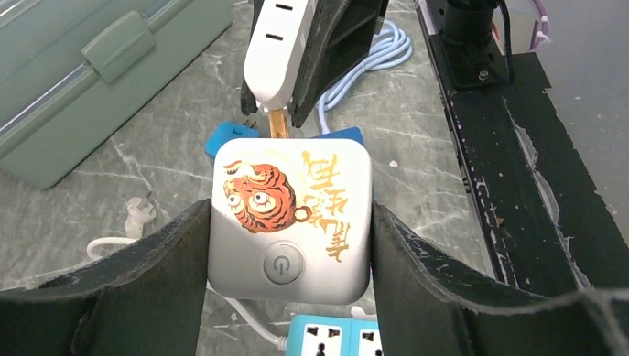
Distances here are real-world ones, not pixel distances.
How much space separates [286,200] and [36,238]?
20.35 inches

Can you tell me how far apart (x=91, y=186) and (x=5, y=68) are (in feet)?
0.574

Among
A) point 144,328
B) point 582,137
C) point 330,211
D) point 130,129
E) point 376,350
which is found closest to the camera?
point 144,328

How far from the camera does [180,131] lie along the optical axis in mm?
560

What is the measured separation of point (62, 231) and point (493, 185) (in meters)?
0.528

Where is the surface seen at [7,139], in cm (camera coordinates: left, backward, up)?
(35.9, -45.3, 4.5)

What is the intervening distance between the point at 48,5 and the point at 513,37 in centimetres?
58.7

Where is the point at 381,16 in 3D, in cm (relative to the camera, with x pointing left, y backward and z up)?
(-3.8, -21.9, 9.1)

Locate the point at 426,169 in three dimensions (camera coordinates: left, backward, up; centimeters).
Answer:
(-13.0, -46.0, 1.0)

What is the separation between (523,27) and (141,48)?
0.531 m

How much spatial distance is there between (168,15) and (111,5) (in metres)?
0.078

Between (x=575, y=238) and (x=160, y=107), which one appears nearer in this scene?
(x=575, y=238)

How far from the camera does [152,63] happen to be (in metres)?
0.566

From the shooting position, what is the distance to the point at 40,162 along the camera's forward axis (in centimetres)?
50.5

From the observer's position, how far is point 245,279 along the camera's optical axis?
0.133 m

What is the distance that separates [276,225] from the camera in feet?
0.428

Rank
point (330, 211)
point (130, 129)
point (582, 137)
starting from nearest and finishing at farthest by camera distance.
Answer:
1. point (330, 211)
2. point (582, 137)
3. point (130, 129)

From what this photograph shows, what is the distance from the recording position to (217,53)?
64.1 cm

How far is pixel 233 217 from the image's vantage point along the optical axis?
0.432 ft

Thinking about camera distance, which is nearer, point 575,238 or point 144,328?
point 144,328

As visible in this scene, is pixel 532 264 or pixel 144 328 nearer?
pixel 144 328

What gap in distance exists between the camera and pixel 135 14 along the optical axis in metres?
0.498

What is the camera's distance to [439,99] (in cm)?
51.1
